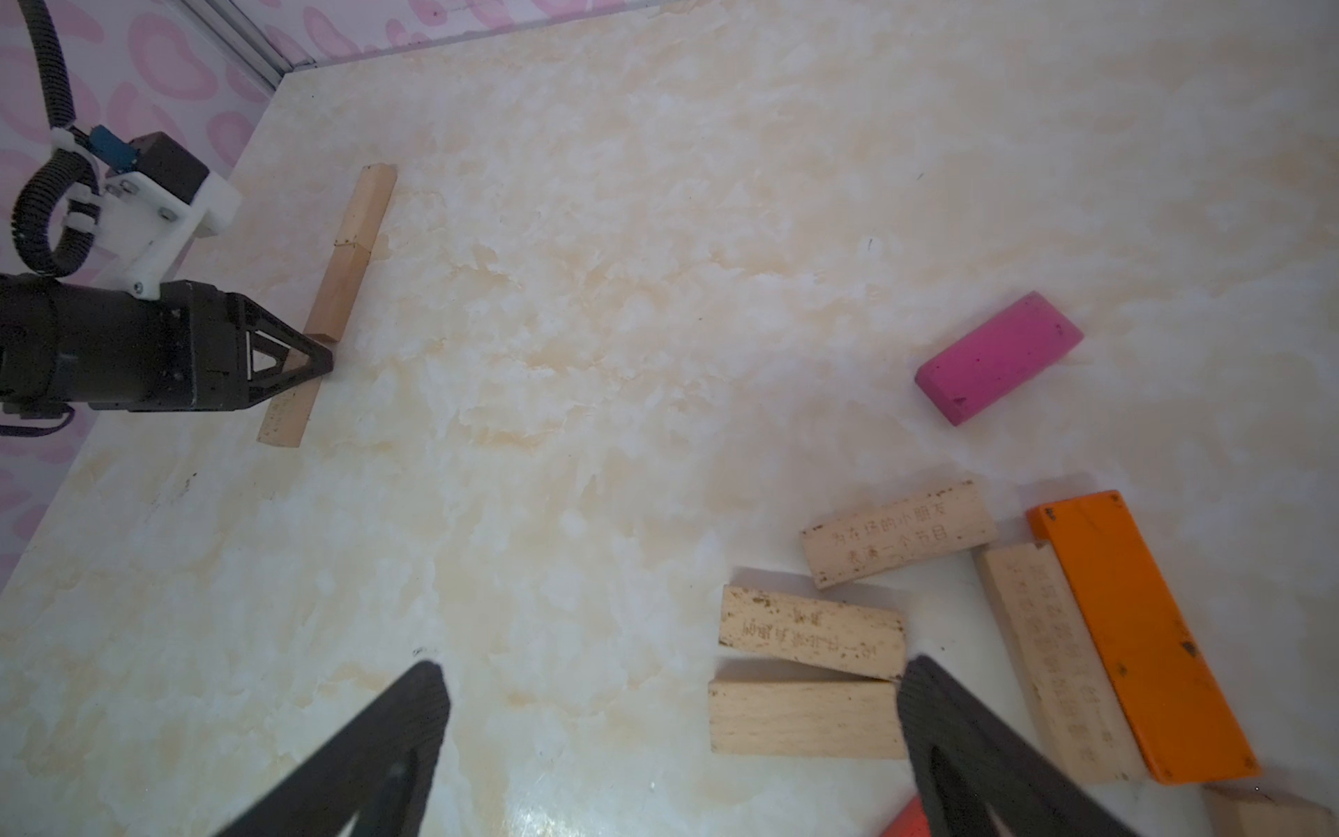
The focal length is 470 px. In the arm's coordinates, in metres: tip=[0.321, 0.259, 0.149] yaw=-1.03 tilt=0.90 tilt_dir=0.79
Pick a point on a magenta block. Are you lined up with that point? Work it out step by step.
Magenta block: pixel (1025, 338)
Going straight down, the gripper lands at: (755, 658)
Gap right in the picture ≈ 0.131 m
Gap up in the picture ≈ 0.123 m
Picture right, in the arm's axes = (cos(yaw), sin(yaw)) = (cos(-1.03), sin(-1.03)) = (0.515, -0.857)
Picture up, in the arm's axes = (-sin(yaw), cos(yaw)) = (0.857, 0.515)
Move = gap right × picture right + gap up × picture up = 0.131 × (0.515, -0.857) + 0.123 × (0.857, 0.515) = (0.173, -0.049) m
New position = tip + move = (0.321, 0.259) + (0.173, -0.049) = (0.494, 0.210) m
Length of the move = √(0.173² + (-0.049)²) = 0.180 m
Lined up (within 0.02 m)? 0.180 ≥ 0.02, so no
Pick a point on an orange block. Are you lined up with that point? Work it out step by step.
Orange block: pixel (1188, 734)
Going straight down, the gripper lands at: (755, 658)
Gap right in the picture ≈ 0.144 m
Gap up in the picture ≈ -0.018 m
Picture right, in the arm's axes = (cos(yaw), sin(yaw)) = (cos(-1.03), sin(-1.03)) = (0.515, -0.857)
Picture up, in the arm's axes = (-sin(yaw), cos(yaw)) = (0.857, 0.515)
Move = gap right × picture right + gap up × picture up = 0.144 × (0.515, -0.857) + (-0.018) × (0.857, 0.515) = (0.059, -0.133) m
New position = tip + move = (0.321, 0.259) + (0.059, -0.133) = (0.380, 0.126) m
Length of the move = √(0.059² + (-0.133)²) = 0.145 m
Lined up (within 0.02 m)? 0.145 ≥ 0.02, so no
